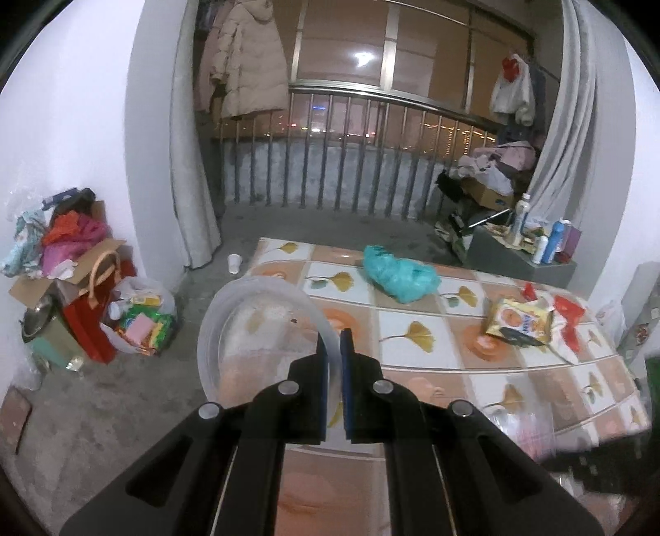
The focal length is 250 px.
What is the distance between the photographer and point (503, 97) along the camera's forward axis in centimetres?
123.4

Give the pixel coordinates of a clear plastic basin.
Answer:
(231, 322)

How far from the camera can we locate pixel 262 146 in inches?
72.97

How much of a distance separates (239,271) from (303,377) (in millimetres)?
1169

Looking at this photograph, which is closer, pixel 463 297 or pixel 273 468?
pixel 273 468

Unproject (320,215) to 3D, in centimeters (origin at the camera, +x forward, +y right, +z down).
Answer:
(197.9, -7.8, -49.3)

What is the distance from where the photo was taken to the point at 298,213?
1985 millimetres

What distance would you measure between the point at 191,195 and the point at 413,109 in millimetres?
1768

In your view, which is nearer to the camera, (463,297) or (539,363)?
(539,363)

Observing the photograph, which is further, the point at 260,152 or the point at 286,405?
the point at 260,152

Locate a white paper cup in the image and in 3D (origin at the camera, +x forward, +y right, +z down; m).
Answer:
[234, 263], at (1.110, -0.442, -0.067)

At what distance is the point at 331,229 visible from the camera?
5.808 ft

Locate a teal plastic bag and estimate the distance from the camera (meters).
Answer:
[398,276], 0.326 meters

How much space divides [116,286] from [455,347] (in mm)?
946

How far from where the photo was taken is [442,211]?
6.582 feet

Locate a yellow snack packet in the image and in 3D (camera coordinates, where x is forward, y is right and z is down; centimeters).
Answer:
[520,322], at (26.5, 25.3, 5.9)

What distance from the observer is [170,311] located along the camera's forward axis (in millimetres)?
773

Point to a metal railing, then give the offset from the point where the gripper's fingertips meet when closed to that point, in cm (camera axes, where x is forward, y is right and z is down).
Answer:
(351, 165), offset (180.6, 17.0, -95.6)

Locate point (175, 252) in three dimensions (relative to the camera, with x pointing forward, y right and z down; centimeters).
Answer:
(98.3, -69.2, -11.4)

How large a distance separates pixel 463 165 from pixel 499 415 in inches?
64.88

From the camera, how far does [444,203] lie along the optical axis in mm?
1960

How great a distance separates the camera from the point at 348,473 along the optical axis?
0.144 m
